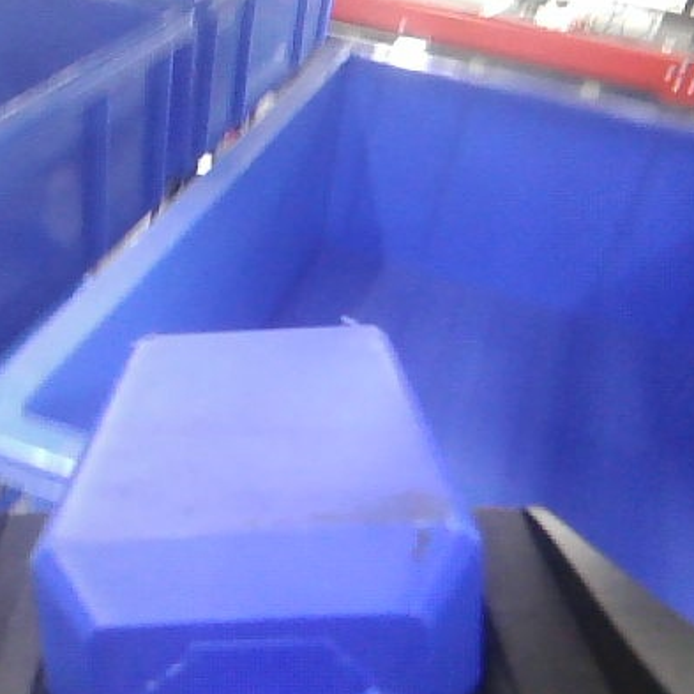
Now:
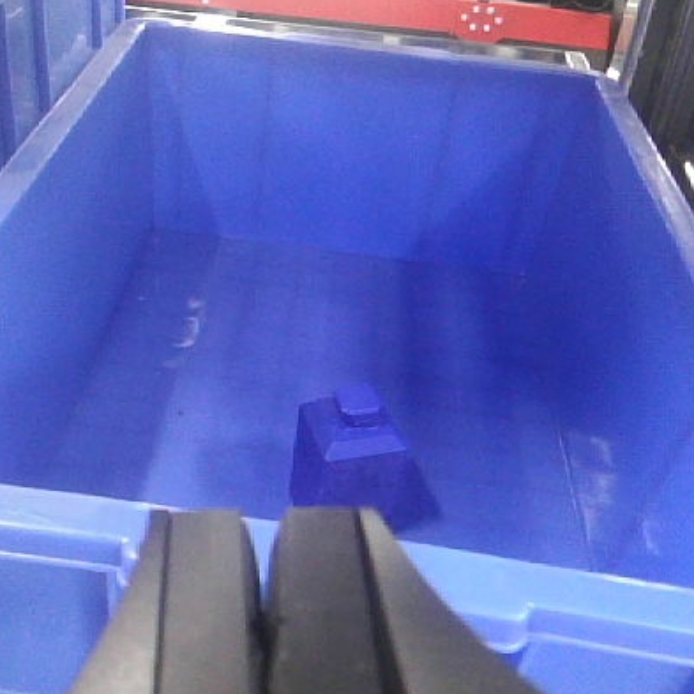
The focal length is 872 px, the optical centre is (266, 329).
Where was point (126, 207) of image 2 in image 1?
[300, 221]
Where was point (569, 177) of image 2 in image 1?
out of view
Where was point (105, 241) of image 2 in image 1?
[276, 250]
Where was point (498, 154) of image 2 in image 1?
[690, 223]
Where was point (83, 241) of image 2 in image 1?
[258, 247]
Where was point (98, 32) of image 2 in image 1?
[297, 49]
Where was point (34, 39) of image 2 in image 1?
[239, 51]
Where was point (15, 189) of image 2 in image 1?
[208, 191]
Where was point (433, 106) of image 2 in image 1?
[627, 165]
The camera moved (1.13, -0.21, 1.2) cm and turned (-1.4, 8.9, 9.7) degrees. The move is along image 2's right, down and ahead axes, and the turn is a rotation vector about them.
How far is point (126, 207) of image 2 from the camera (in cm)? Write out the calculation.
Same point in image 1: (300, 221)
Lens distortion: small
Corrected for the turn = (300, 221) rotated by (1.4, -8.9, -9.7) degrees = (144, 206)
Disparity in x = 144 - 126 = 18 px
Pixels from centre = 144 - 266 = -122 px
Depth = (focal length * move right - pixels from centre * move ahead) / disparity = (872 * 1.13 - (-122) * 1.2) / 18 = (985.36 - (-146.4)) / 18 = 1131.76 / 18 = 62.9 cm
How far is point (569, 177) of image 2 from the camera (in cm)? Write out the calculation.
Same point in image 1: out of view, so can't triangulate
Depth ~ 62.3 cm
